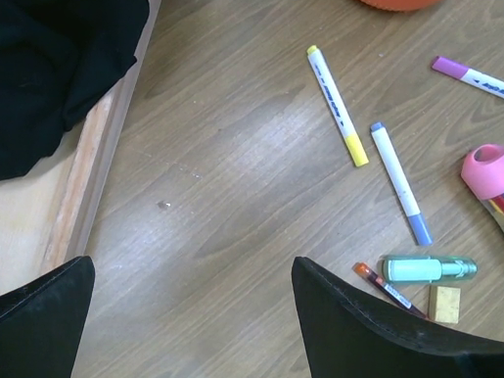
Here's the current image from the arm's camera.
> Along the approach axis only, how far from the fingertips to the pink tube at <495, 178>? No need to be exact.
Around 15 cm
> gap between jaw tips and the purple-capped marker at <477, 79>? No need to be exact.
Around 37 cm
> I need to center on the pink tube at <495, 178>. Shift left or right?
Right
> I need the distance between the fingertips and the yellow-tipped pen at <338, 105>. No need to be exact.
Around 27 cm
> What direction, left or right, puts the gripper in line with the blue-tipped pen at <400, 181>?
Right
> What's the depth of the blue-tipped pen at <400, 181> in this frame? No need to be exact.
Around 35 cm
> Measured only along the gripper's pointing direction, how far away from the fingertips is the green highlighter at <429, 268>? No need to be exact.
Around 10 cm
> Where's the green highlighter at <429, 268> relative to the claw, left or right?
Right
